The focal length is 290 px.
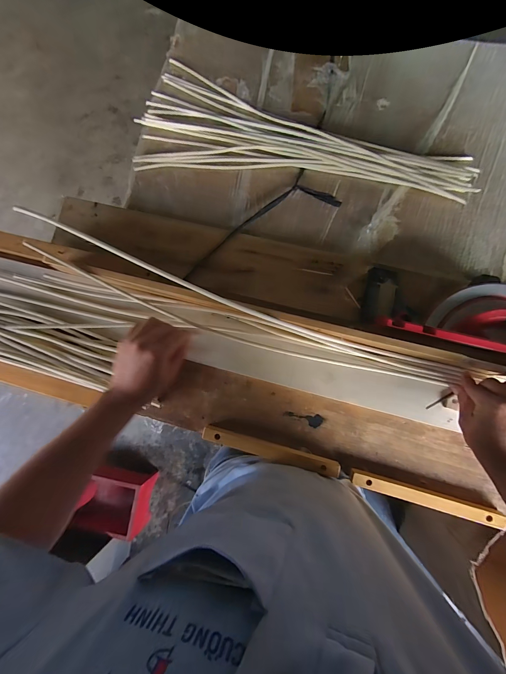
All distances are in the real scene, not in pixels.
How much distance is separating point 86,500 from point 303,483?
49.64 inches

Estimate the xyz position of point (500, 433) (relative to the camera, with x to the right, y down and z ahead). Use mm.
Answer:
(306, 119, 359)

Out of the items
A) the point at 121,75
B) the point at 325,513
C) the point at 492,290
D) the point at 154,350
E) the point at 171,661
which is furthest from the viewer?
the point at 121,75

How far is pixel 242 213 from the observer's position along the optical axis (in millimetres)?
655

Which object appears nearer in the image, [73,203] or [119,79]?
[73,203]

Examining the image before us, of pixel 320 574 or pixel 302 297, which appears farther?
pixel 302 297

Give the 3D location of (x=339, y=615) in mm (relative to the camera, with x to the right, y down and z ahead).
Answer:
(63, 202, 211)

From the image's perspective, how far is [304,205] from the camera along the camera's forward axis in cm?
64.6

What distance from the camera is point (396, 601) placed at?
24.8 cm

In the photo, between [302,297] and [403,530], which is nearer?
[302,297]

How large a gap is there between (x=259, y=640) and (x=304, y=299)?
0.53m

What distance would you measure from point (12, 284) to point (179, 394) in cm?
37.8

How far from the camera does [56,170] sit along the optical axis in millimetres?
1540

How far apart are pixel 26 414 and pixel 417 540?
6.004 ft

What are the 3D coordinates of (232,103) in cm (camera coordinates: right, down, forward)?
(-4.7, -54.7, 68.1)

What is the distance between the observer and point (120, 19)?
164.7 centimetres

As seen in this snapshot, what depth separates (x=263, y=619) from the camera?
0.624 feet

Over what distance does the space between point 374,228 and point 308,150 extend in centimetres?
22.8

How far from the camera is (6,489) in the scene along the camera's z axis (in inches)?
12.49

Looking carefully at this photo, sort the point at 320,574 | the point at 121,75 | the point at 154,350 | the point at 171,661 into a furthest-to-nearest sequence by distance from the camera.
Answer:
the point at 121,75 > the point at 154,350 > the point at 320,574 > the point at 171,661

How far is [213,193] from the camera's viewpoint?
0.67 metres

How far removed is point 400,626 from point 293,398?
11.68 inches

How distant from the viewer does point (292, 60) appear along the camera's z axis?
2.226 feet
